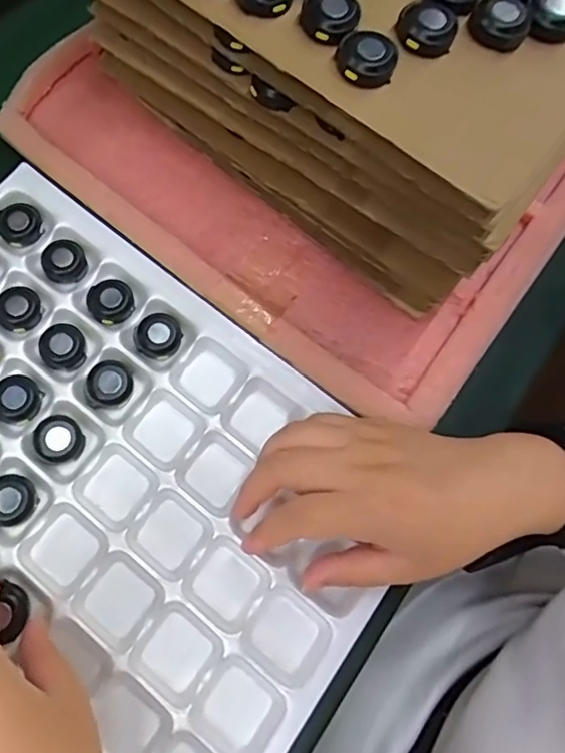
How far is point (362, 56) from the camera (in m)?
0.290
